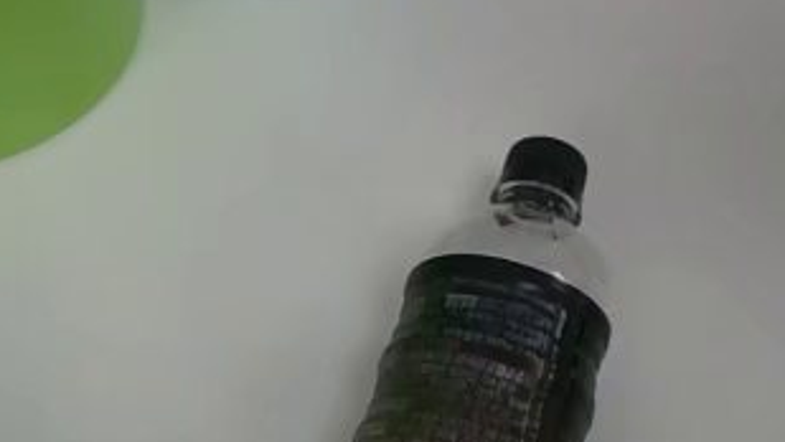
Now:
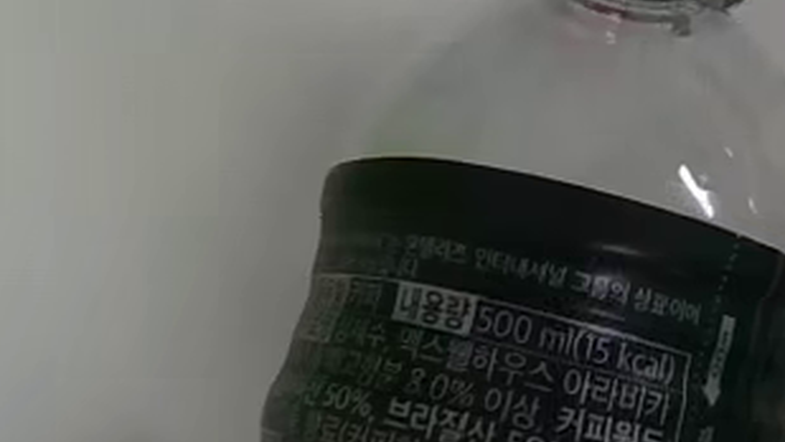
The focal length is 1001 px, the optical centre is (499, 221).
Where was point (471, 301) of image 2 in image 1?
[474, 297]
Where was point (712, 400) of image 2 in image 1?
[558, 337]
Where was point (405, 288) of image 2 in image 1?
[449, 296]
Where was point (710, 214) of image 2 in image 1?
[559, 278]
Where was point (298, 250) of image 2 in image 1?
[369, 327]
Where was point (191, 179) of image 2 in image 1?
[316, 294]
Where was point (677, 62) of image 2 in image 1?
[549, 235]
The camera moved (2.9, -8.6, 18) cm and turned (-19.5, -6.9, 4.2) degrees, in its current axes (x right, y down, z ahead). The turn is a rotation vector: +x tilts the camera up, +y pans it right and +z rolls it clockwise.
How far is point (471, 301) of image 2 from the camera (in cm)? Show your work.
In image 1: (474, 297)
Lens distortion: small
Corrected for the turn = (474, 297) rotated by (19.5, 6.9, -4.2) degrees = (590, -54)
Disparity in y = -54 - 301 = -355 px
Pixels from centre = -54 - 221 = -275 px
Depth = (focal length * move down - pixels from centre * move ahead) / disparity = (1001 * (-8.6) - (-275) * 18) / (-355) = (-8608.6 - (-4950)) / (-355) = -3658.6 / (-355) = 10.3 cm
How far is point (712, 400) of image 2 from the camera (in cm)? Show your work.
In image 1: (558, 337)
Lens distortion: small
Corrected for the turn = (558, 337) rotated by (19.5, 6.9, -4.2) degrees = (680, -19)
Disparity in y = -19 - 400 = -419 px
Pixels from centre = -19 - 221 = -240 px
Depth = (focal length * move down - pixels from centre * move ahead) / disparity = (1001 * (-8.6) - (-240) * 18) / (-419) = (-8608.6 - (-4320)) / (-419) = -4288.6 / (-419) = 10.2 cm
